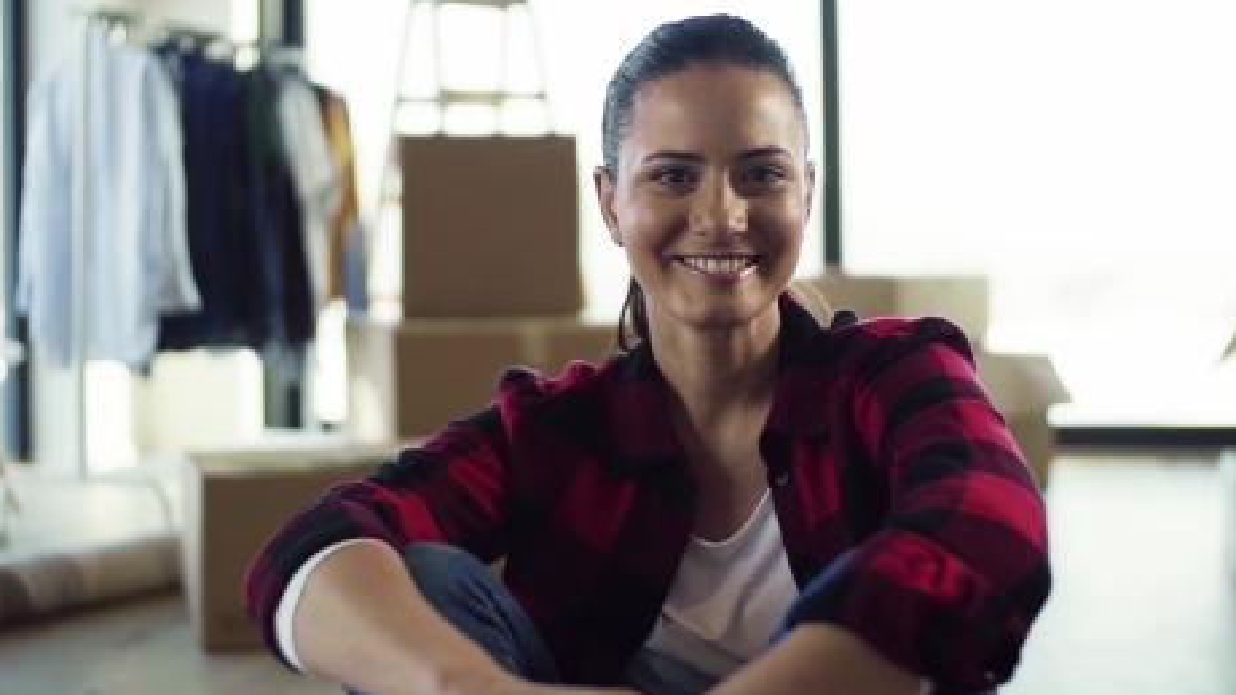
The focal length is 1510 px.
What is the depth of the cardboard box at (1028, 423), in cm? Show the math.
Endpoints: (976, 356), (1048, 484)
Actual size ≈ 37.9 cm
Size in the image = √((1048 − 976)² + (484 − 356)²) = 147 px
Distance from the camera = focal length × actual size ÷ size in the image = 1510 × 37.9 ÷ 147 = 389.3 cm
